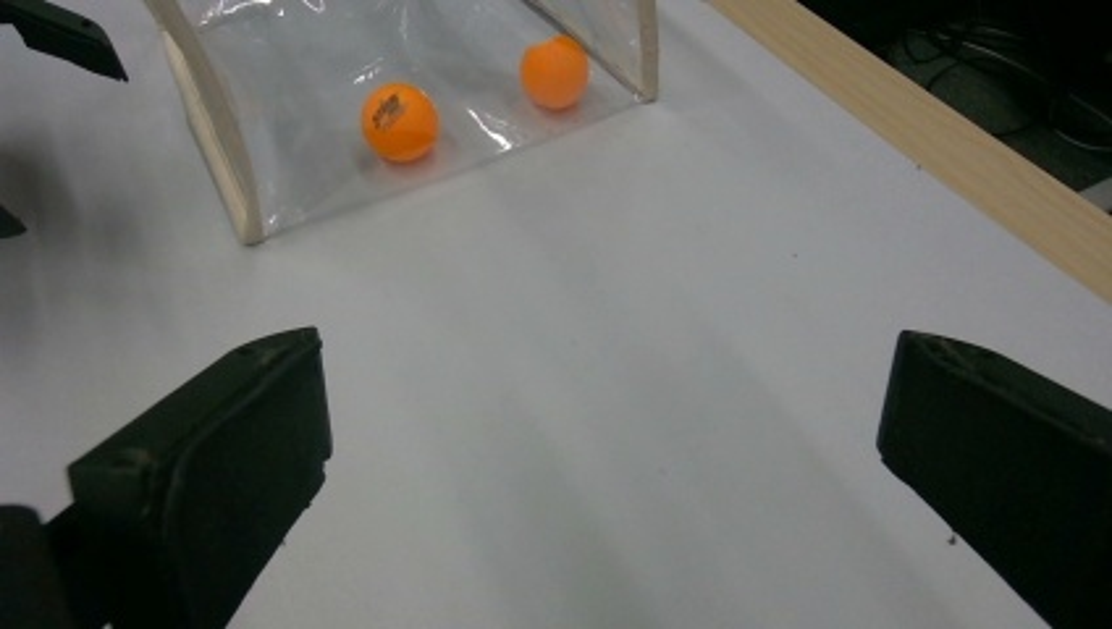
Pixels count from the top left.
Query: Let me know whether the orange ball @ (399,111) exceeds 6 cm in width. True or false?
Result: False
